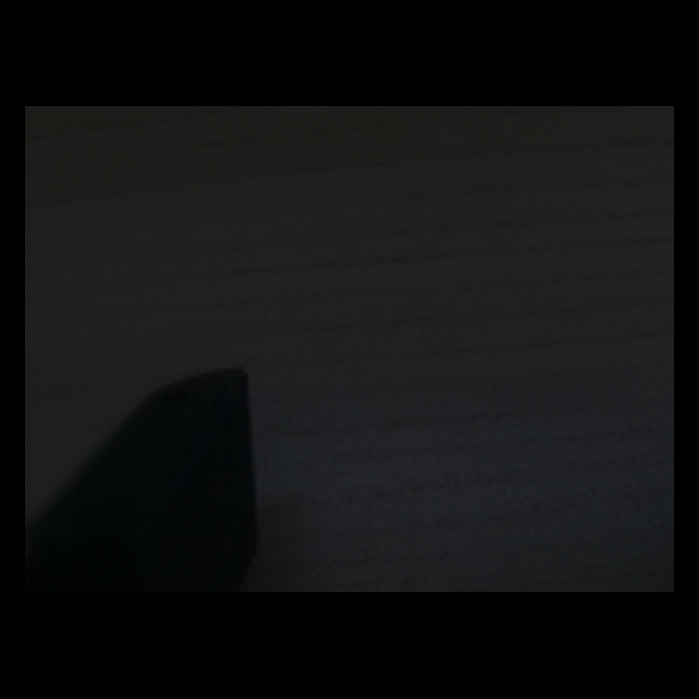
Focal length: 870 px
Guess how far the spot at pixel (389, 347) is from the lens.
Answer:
12.2 centimetres.
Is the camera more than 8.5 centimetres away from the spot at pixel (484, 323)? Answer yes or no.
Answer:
Yes.
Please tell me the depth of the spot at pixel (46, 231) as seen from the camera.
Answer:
13.8 centimetres.
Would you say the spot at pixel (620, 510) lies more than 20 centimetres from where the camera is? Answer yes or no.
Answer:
No.
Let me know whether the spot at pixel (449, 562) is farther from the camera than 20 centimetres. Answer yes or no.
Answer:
No.
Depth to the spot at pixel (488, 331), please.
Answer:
12.3 centimetres.
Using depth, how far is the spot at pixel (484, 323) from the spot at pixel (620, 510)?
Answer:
3.3 centimetres.
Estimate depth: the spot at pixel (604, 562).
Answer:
10.3 centimetres.
